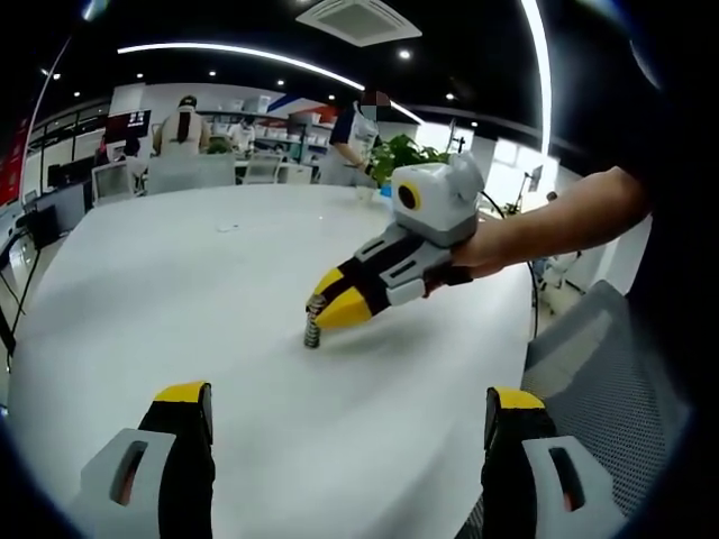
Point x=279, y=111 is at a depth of 3817 mm.
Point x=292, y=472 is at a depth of 114 mm.
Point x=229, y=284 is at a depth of 288 mm.
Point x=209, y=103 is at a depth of 2846 mm.
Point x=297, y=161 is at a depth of 3549 mm.
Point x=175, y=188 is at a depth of 788 mm.
